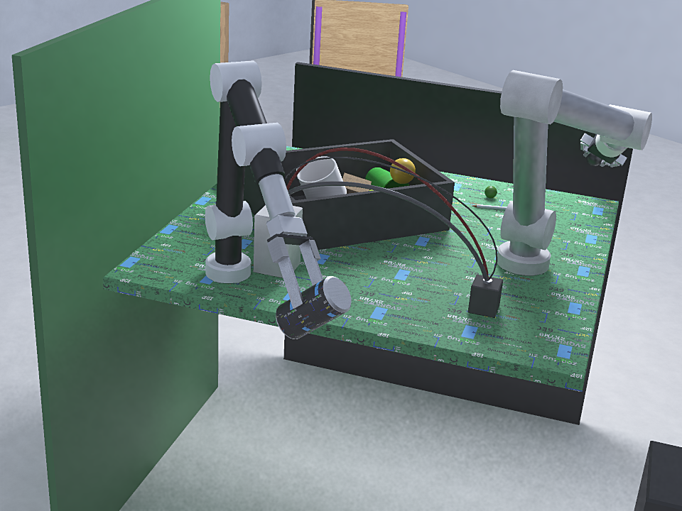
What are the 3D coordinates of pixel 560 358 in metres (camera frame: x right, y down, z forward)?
(0.405, 0.189, 1.874)

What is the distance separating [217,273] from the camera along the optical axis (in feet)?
6.720

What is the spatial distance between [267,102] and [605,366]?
120.57 inches

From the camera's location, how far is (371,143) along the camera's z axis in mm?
2516

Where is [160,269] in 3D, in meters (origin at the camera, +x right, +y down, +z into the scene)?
(-0.372, 0.029, 2.100)

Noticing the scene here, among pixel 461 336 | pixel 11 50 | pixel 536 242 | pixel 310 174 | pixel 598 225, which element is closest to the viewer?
pixel 461 336

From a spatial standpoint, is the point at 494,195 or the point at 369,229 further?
the point at 494,195

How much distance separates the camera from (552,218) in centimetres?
215.2

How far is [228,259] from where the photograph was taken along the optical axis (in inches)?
80.78

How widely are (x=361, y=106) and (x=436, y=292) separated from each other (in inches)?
40.46

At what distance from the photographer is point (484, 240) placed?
7.610 feet

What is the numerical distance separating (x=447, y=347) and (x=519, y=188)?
1.305ft

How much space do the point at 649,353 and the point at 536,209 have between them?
66.81 inches

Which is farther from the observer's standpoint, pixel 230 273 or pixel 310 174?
pixel 310 174

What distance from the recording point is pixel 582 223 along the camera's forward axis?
244.4 centimetres

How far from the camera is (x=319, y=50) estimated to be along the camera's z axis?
4641 mm

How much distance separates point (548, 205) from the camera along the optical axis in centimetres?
253.3

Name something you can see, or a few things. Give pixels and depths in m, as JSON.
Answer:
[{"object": "ball", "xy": [490, 191], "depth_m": 2.533}]
